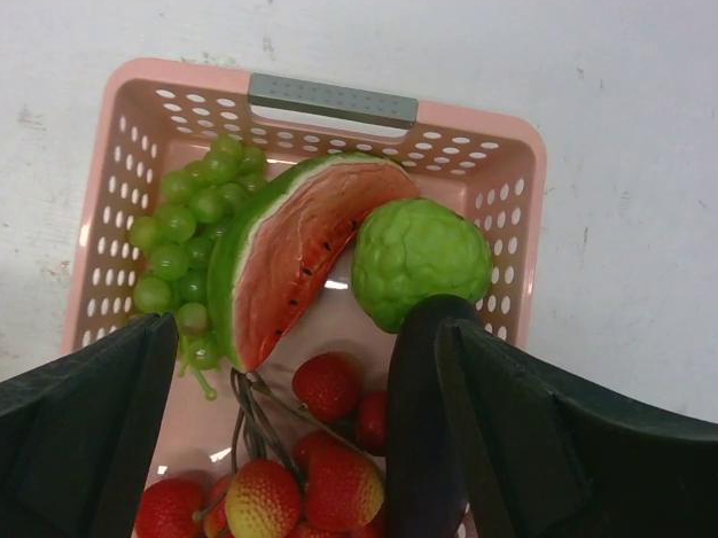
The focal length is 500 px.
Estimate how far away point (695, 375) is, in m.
0.324
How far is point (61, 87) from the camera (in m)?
0.307
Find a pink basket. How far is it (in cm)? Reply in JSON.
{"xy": [468, 153], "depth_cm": 26.3}
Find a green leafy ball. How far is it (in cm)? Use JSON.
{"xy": [423, 257], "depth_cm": 23.5}
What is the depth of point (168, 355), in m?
0.143
